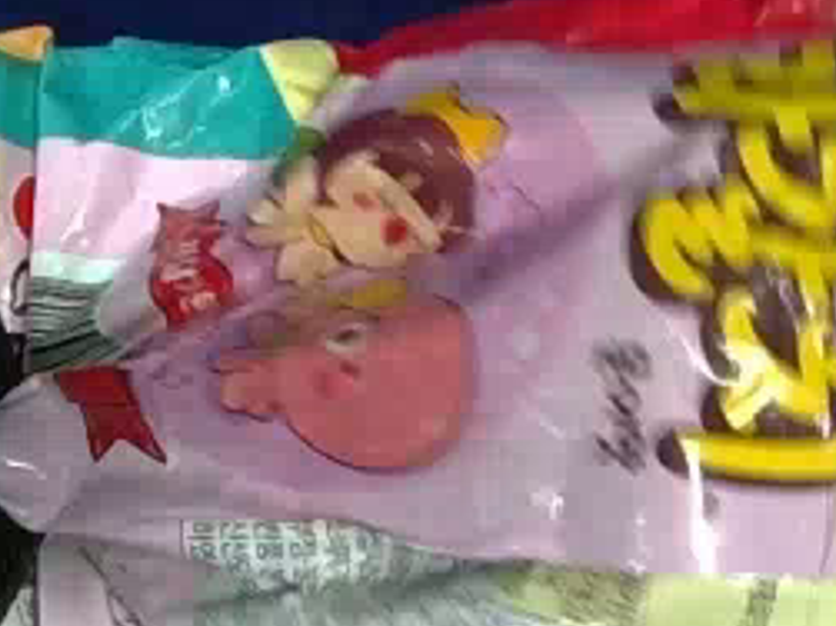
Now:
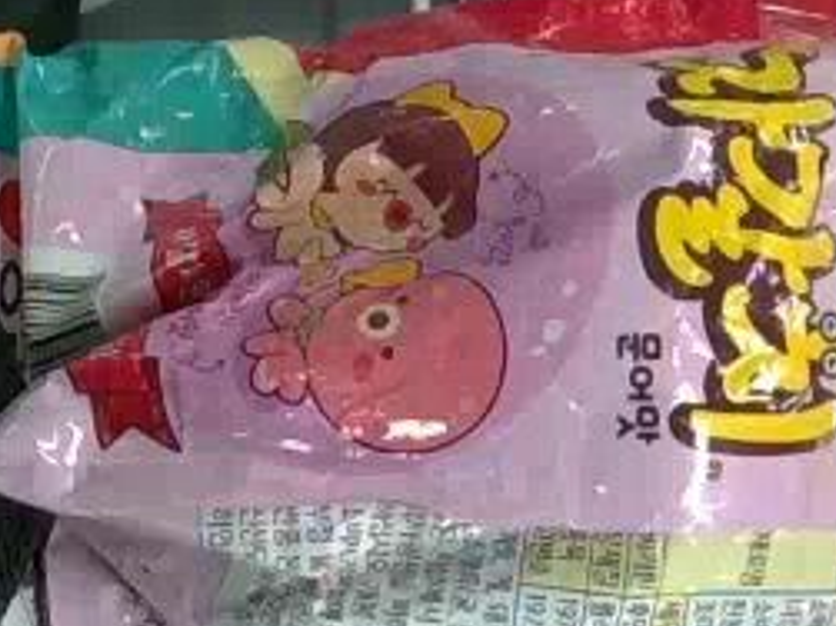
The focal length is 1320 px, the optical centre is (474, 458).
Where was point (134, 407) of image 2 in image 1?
moved
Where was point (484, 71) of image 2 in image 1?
moved
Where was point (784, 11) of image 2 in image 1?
moved
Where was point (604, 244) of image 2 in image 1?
moved
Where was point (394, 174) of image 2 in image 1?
moved
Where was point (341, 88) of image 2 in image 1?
moved
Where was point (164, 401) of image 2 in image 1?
moved
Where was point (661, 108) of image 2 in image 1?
moved
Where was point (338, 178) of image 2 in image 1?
moved
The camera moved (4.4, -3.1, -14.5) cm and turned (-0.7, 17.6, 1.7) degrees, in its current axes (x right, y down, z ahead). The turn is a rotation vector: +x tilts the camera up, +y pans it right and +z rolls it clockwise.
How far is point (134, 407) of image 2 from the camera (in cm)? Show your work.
Same point in image 1: it moved, so can't triangulate
Estimated depth ≈ 16.8 cm
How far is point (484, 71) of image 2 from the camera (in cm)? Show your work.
Same point in image 1: it moved, so can't triangulate
Estimated depth ≈ 18.4 cm
